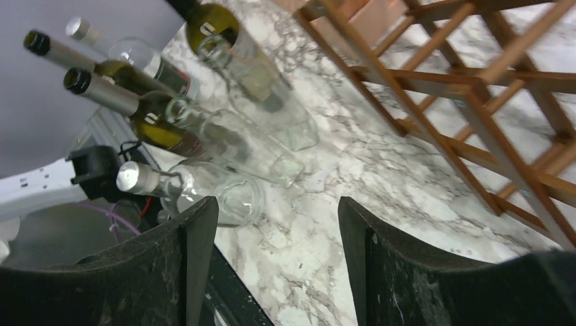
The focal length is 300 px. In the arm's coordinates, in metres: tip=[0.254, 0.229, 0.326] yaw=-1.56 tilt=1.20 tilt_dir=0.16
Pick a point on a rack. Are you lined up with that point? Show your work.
Rack: pixel (458, 85)
Spot straight below the gripper: (365, 235)
Error right in the picture ≈ 0.105 m
Error up in the picture ≈ 0.089 m
Picture right, in the arm's axes = (cos(yaw), sin(yaw)) = (cos(-1.56), sin(-1.56)) = (0.011, -1.000)
Picture up, in the arm's axes = (-sin(yaw), cos(yaw)) = (1.000, 0.011)
Move = error right · picture right + error up · picture up = 0.105 · (0.011, -1.000) + 0.089 · (1.000, 0.011) = (0.090, -0.104) m
Goal = tip + move = (0.254, 0.229) + (0.090, -0.104) = (0.344, 0.125) m
Length of the move = √(0.090² + (-0.104)²) = 0.138 m
Lined up (within 0.02 m)? 0.138 ≥ 0.02, so no
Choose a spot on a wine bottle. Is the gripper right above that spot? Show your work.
Wine bottle: pixel (49, 45)
Spot straight below the gripper: (365, 235)
Error right in the picture ≈ -0.312 m
Error up in the picture ≈ 0.213 m
Picture right, in the arm's axes = (cos(yaw), sin(yaw)) = (cos(-1.56), sin(-1.56)) = (0.011, -1.000)
Picture up, in the arm's axes = (-sin(yaw), cos(yaw)) = (1.000, 0.011)
Move = error right · picture right + error up · picture up = -0.312 · (0.011, -1.000) + 0.213 · (1.000, 0.011) = (0.210, 0.314) m
Goal = tip + move = (0.254, 0.229) + (0.210, 0.314) = (0.464, 0.543) m
Length of the move = √(0.210² + 0.314²) = 0.378 m
Lined up (within 0.02 m)? 0.378 ≥ 0.02, so no
